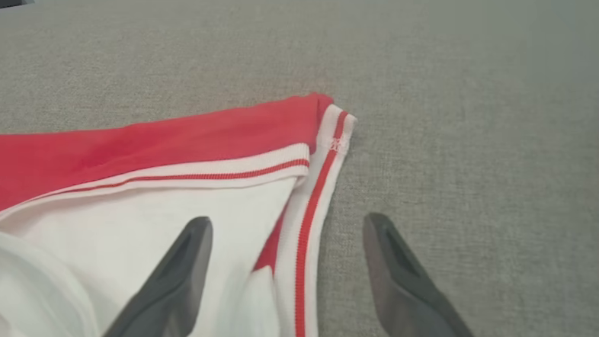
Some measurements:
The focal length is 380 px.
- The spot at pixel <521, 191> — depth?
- The spot at pixel <521, 191> sits about 14.7 cm away.
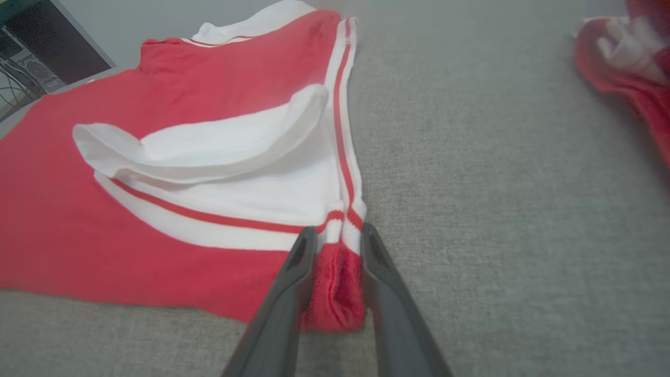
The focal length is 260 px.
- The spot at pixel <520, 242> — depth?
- The spot at pixel <520, 242> sits about 9.0 cm away.
